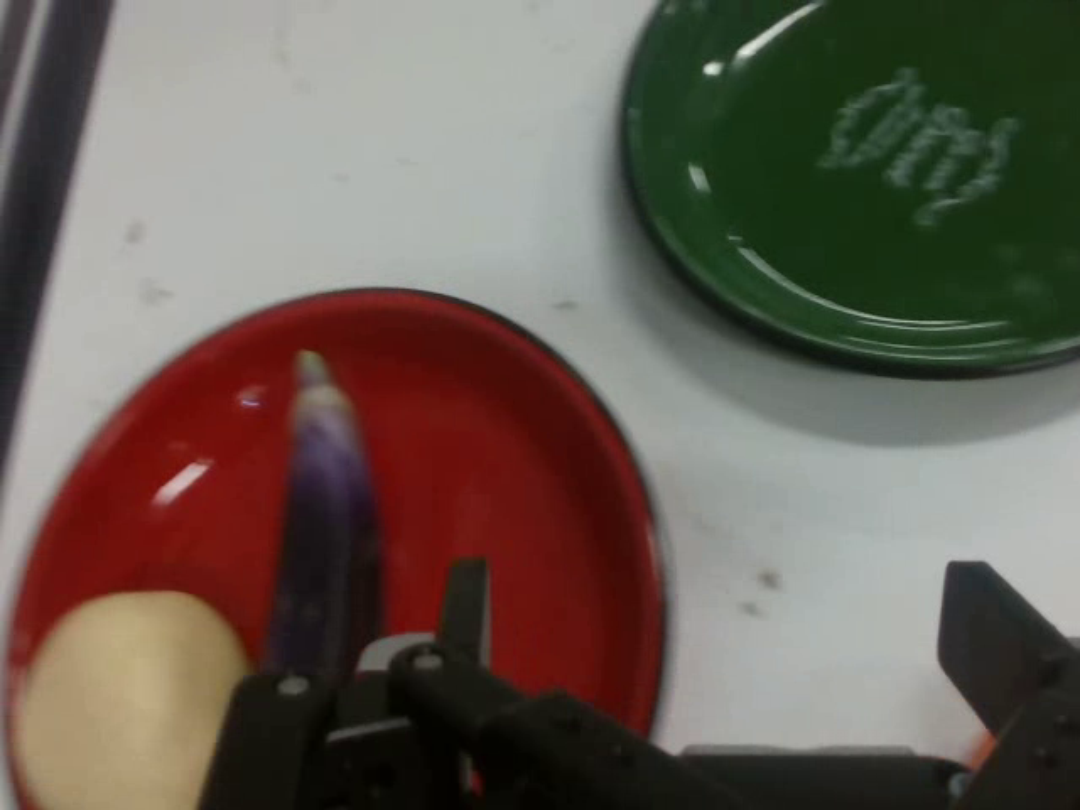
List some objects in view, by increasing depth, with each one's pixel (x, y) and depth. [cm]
- pale yellow potato: [124, 702]; 31.7 cm
- purple eggplant: [328, 603]; 33.8 cm
- green plate: [886, 186]; 36.8 cm
- red plate: [480, 439]; 37.4 cm

